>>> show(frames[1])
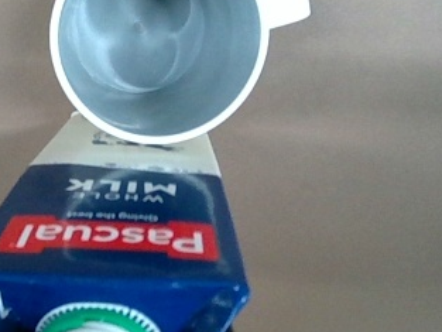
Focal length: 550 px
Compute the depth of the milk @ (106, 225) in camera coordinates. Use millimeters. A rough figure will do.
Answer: 145 mm.
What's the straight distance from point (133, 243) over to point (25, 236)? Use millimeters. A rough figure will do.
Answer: 27 mm.
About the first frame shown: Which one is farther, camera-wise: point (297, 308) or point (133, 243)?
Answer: Point (297, 308).
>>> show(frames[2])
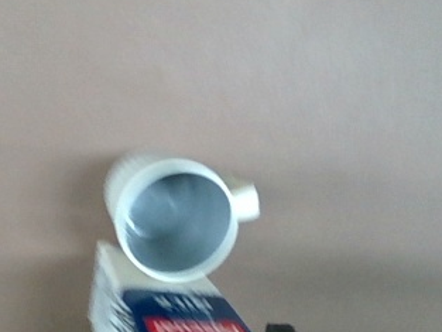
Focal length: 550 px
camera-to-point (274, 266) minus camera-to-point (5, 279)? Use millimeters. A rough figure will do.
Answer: 76 mm.
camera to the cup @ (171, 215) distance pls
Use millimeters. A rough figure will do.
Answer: 472 mm.
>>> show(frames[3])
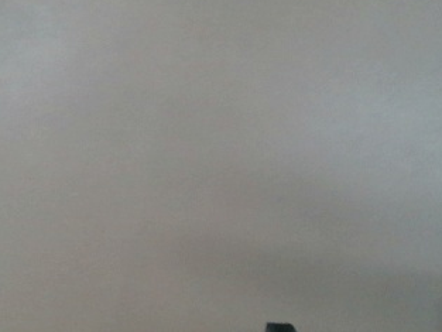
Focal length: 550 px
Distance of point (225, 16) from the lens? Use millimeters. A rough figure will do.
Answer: 621 mm.
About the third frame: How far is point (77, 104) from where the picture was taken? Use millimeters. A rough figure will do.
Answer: 605 mm.
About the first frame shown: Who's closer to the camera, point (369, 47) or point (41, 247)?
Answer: Point (41, 247).
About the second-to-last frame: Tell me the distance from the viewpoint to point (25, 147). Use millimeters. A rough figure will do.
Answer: 426 mm.
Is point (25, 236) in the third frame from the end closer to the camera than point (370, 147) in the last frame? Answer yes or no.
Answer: Yes.
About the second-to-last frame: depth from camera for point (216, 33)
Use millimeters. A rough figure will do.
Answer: 462 mm.
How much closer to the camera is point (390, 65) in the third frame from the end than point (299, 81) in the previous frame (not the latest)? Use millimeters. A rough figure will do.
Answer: 165 mm.
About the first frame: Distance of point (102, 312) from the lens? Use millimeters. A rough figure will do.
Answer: 123 mm.
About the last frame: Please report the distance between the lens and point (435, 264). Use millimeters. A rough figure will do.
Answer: 697 mm.
